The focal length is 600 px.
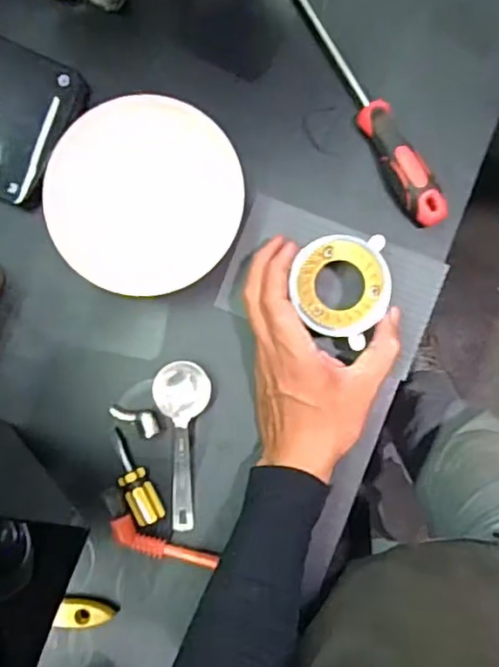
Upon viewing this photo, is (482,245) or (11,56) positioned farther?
(482,245)

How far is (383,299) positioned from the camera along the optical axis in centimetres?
43.1

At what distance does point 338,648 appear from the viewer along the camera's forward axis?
38.6cm

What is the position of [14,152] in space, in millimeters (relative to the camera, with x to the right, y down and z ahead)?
(-188, -145, 488)

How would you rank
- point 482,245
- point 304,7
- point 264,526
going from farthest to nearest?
1. point 482,245
2. point 304,7
3. point 264,526

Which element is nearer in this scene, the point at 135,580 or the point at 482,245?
the point at 135,580

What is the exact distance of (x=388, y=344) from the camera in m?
0.428

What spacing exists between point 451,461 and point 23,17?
0.699m

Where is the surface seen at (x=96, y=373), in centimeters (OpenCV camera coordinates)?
(-12.5, 3.2, 49.4)

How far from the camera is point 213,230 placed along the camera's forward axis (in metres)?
0.437

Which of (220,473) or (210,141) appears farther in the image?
(220,473)

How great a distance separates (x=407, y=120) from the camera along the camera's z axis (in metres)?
0.482

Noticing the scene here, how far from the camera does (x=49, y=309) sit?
1.636ft

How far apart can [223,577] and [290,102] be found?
37.4 centimetres

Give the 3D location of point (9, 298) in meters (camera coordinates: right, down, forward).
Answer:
(-0.197, -0.029, 0.500)

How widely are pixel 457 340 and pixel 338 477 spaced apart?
99.1 cm

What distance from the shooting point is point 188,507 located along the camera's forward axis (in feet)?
1.587

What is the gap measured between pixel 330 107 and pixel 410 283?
16.0cm

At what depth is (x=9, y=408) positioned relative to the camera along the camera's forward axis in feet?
1.615

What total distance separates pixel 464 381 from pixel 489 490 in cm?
67.8

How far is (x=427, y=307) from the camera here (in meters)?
0.477

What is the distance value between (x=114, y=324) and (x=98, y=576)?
20.3 centimetres

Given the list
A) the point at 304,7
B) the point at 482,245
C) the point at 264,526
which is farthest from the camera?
the point at 482,245
